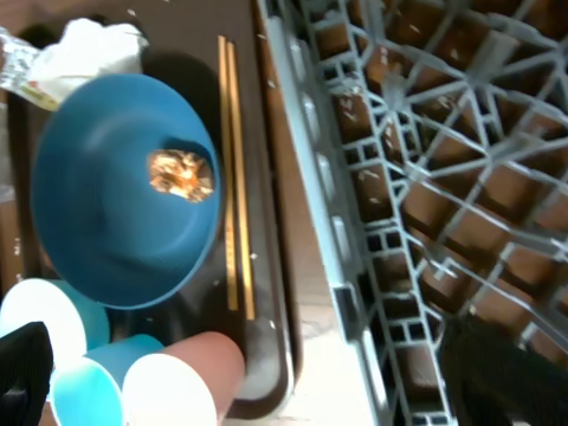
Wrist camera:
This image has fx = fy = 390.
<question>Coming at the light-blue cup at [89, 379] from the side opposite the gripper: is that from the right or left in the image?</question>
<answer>Left.</answer>
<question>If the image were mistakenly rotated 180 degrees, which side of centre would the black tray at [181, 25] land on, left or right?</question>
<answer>Right.</answer>
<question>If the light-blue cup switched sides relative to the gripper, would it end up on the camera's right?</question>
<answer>Yes.</answer>
